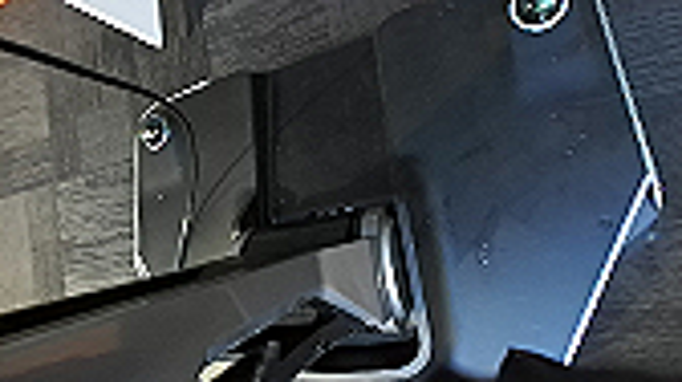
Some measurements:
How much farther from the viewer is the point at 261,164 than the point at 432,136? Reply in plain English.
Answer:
The gap is 0.095 metres.
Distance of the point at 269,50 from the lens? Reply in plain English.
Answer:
0.612 metres.
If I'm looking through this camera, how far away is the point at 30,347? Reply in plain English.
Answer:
Looks like 0.093 metres.
